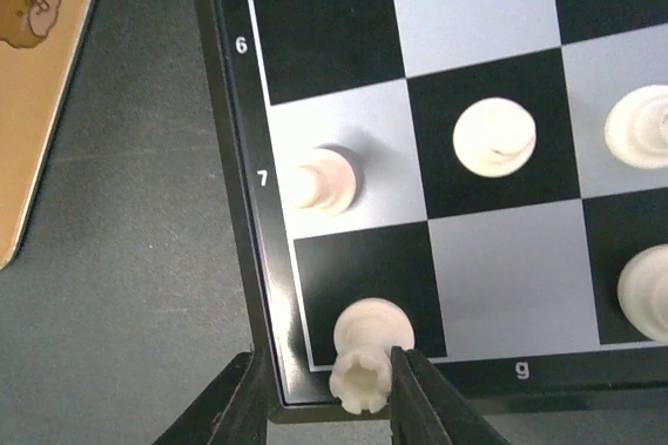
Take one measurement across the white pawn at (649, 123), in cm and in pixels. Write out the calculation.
Actual size ≈ 1.6 cm
Edge pixels: (649, 86), (649, 168)
Apparent size = 168 − 86 = 82 px
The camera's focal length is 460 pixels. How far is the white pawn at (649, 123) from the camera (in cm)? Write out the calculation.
Distance = focal length × actual size ÷ apparent size = 460 × 1.6 ÷ 82 = 9.0 cm
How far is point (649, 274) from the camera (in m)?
0.09
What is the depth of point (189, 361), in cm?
13.6
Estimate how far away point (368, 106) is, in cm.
10.3
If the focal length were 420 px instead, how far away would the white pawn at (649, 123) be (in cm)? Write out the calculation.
Distance = focal length × actual size ÷ apparent size = 420 × 1.6 ÷ 82 = 8.2 cm
